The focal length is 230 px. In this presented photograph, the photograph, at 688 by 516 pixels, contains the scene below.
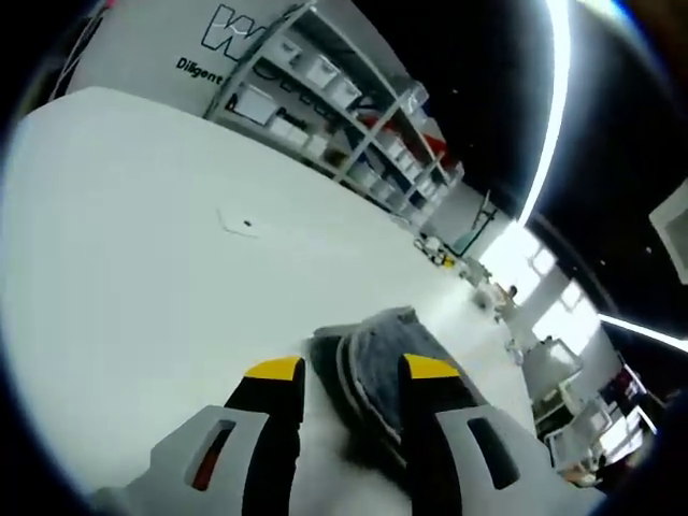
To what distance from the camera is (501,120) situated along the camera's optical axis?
2278 millimetres

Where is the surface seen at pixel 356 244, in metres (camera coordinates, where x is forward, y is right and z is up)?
(0.456, 0.016, 0.025)

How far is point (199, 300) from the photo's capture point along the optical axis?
5.04 inches

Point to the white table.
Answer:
(129, 237)

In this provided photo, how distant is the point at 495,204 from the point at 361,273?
6185 millimetres

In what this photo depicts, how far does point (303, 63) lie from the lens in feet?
4.46

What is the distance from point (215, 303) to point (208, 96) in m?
2.36

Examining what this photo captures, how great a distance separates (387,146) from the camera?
2.66 metres

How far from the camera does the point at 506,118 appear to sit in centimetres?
213.2

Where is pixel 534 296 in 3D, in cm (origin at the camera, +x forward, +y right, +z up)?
(424.2, 466.3, -98.2)

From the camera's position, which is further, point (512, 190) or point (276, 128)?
point (512, 190)

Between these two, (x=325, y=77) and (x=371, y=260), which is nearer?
(x=371, y=260)

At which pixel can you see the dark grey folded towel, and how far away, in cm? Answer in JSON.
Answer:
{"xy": [371, 355], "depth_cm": 14.8}

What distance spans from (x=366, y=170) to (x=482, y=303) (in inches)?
93.52

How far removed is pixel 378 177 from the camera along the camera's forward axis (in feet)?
9.89

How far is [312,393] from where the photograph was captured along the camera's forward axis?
130 mm

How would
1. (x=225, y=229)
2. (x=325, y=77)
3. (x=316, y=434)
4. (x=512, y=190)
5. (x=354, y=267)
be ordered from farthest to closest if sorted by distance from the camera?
(x=512, y=190) → (x=325, y=77) → (x=354, y=267) → (x=225, y=229) → (x=316, y=434)

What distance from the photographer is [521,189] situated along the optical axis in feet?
11.47

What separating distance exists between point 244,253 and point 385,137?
298.4cm
